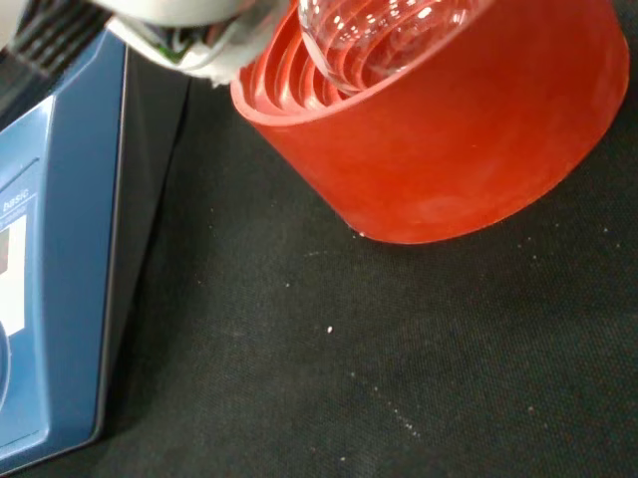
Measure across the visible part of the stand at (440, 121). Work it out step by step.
Actual size ≈ 8.6 cm
Endpoints: (249, 121), (612, 121)
Size in the image = 612 − 249 = 363 px
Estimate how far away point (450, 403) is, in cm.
12.8
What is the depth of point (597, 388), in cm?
11.2
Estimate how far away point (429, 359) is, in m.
0.137
